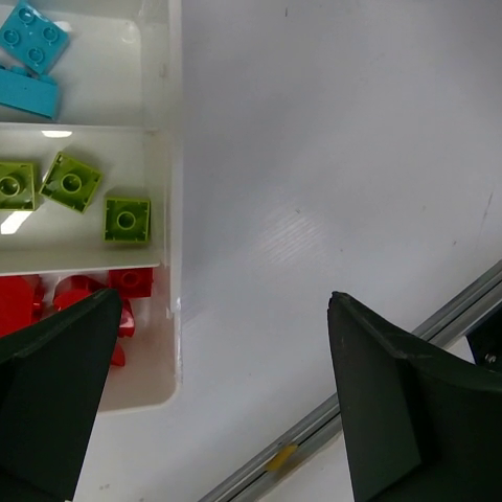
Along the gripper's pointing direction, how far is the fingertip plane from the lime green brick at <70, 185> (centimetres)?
13.3
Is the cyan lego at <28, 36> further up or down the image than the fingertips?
up
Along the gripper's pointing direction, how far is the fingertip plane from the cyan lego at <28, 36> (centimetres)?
18.2
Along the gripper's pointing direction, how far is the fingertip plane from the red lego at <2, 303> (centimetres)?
6.4
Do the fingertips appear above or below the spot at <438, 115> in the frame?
below
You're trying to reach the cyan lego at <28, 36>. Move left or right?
left
